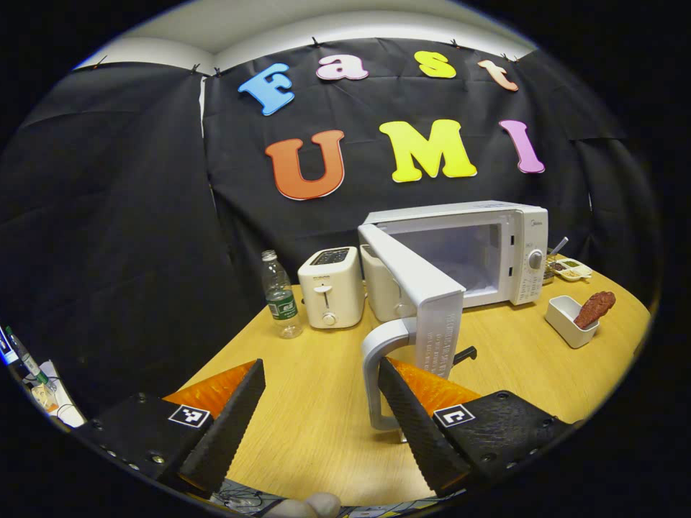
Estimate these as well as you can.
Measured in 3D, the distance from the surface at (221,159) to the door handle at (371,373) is 95 centimeters.
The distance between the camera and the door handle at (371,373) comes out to 14 centimeters.
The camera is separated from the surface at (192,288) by 66 centimeters.
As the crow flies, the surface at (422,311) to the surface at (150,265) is 77 centimeters.
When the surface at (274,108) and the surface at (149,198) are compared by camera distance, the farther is the surface at (274,108).
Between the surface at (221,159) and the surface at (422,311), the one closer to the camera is the surface at (422,311).
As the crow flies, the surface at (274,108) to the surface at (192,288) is 86 centimeters.
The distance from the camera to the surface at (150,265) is 53 centimeters.
